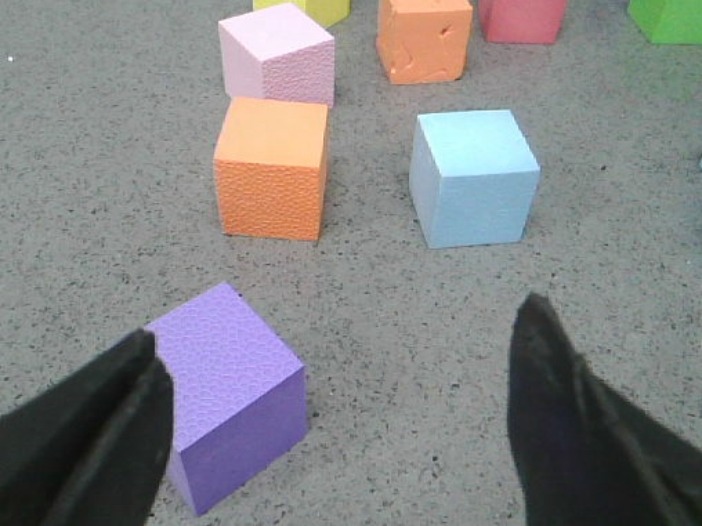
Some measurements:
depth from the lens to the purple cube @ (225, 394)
27.2 cm
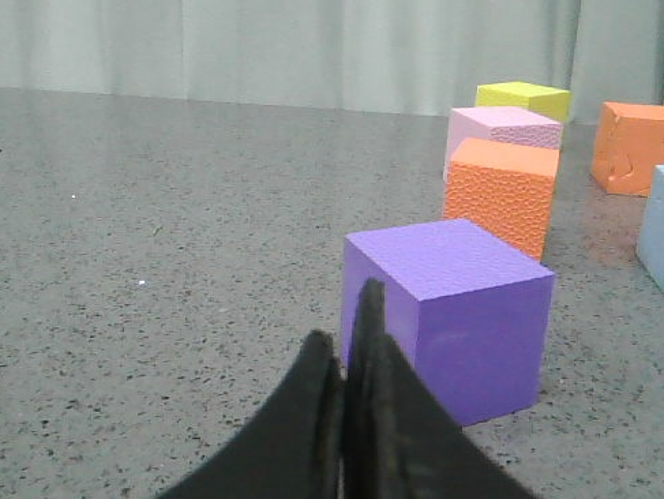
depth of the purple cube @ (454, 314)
23.1 cm
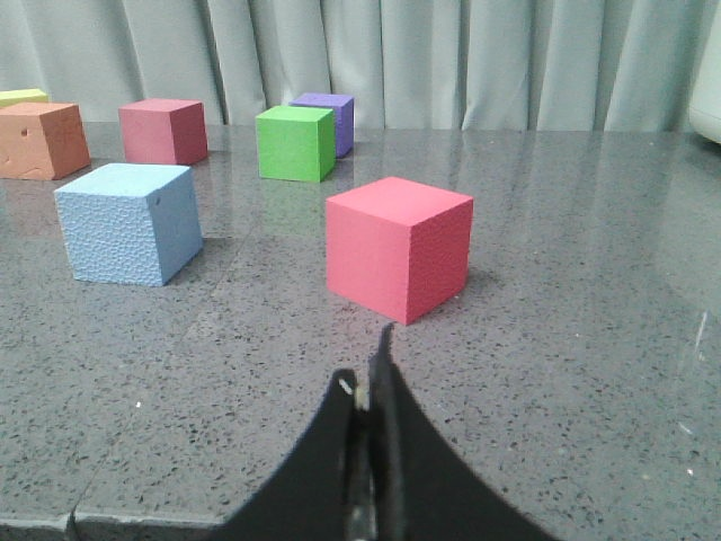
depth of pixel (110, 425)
23.5 cm
